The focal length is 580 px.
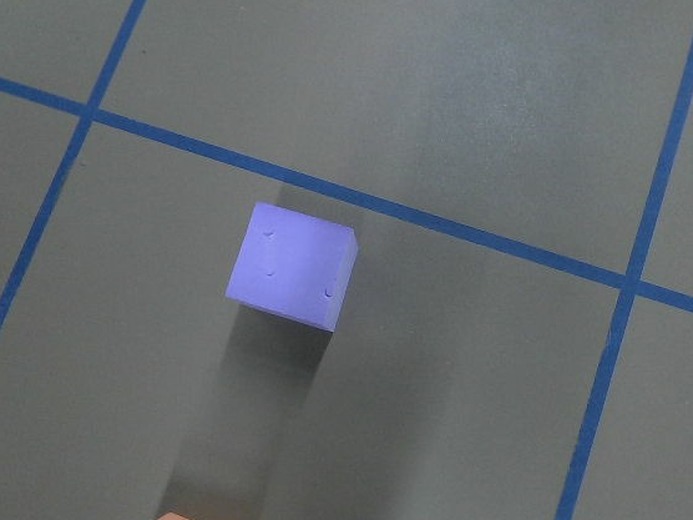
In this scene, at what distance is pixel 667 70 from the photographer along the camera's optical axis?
0.40m

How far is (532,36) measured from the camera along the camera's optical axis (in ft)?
1.37

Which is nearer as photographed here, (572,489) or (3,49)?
(572,489)

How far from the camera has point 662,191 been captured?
0.39m

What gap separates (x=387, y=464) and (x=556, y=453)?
10.9cm

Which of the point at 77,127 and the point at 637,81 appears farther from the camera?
the point at 77,127

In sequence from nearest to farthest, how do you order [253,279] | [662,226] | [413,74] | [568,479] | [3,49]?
[253,279] → [568,479] → [662,226] → [413,74] → [3,49]

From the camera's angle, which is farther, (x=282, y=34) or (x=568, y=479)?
(x=282, y=34)

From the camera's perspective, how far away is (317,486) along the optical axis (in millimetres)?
372

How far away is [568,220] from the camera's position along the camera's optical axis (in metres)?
0.39

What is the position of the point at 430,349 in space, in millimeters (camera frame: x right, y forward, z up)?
(56, 382, -60)

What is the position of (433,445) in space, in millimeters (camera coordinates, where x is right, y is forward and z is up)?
(56, 371, -121)

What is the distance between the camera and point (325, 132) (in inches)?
16.36

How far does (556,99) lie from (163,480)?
14.80 inches

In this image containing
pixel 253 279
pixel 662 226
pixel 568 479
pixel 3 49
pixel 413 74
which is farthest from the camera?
pixel 3 49

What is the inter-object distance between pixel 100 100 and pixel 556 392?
38.5cm

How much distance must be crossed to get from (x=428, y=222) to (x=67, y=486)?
0.30m

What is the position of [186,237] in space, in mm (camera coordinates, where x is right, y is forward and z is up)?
(-113, 409, 16)

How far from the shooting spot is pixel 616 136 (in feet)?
1.31

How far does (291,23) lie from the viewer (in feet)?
1.42

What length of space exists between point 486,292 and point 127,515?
281mm

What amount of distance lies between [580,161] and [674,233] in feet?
0.26

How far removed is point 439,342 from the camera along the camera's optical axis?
0.38 meters
